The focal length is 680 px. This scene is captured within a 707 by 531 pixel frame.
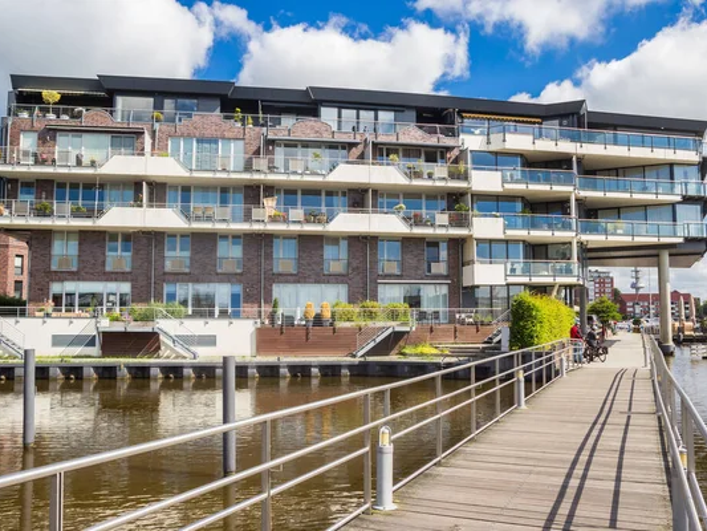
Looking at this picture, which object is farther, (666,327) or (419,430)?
(666,327)

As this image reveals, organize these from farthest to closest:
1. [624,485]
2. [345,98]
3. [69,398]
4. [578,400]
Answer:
[345,98] → [69,398] → [578,400] → [624,485]

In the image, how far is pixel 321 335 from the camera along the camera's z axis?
1337 inches

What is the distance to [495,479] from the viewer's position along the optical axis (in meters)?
7.86

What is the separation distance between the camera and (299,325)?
34.6 metres

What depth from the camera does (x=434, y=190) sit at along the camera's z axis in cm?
4027

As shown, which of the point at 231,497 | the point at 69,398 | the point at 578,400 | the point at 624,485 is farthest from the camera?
the point at 69,398

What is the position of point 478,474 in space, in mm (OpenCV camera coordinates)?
(1497, 2508, 8132)

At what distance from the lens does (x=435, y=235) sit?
39.3 m

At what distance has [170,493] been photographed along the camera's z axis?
37.0 feet

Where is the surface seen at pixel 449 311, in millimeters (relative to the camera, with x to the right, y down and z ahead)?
(5516, 2641, 39132)

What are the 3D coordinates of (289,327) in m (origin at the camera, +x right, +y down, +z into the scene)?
(-3.21, 3.11, 34.31)

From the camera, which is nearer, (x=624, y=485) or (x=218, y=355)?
(x=624, y=485)

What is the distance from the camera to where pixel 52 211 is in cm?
3602

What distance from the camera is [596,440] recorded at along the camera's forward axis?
34.1ft

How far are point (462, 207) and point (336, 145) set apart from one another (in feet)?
27.1

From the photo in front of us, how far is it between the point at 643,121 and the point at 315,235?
80.7 ft

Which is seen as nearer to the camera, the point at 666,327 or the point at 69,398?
the point at 69,398

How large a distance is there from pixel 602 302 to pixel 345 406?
57.9 metres

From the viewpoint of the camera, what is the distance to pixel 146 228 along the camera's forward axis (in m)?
36.9

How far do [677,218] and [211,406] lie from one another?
1332 inches

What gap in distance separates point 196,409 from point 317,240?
757 inches

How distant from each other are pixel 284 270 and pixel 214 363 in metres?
9.96
